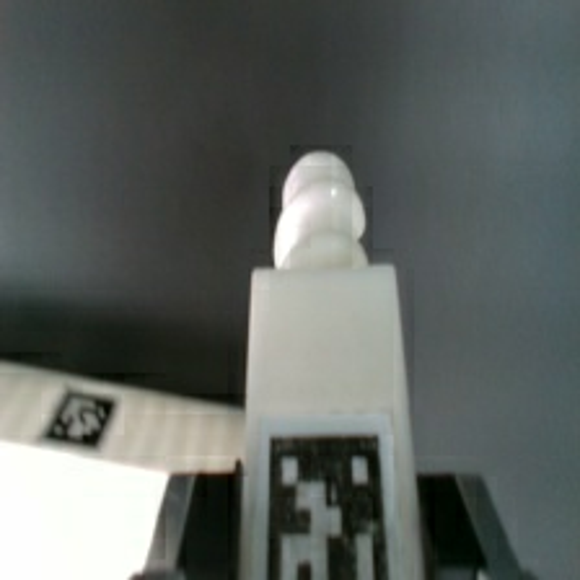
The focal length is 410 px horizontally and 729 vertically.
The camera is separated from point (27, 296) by 17 centimeters.
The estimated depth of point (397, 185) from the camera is 17 centimeters.
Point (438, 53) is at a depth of 16 centimeters.
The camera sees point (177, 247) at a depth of 17 centimeters.
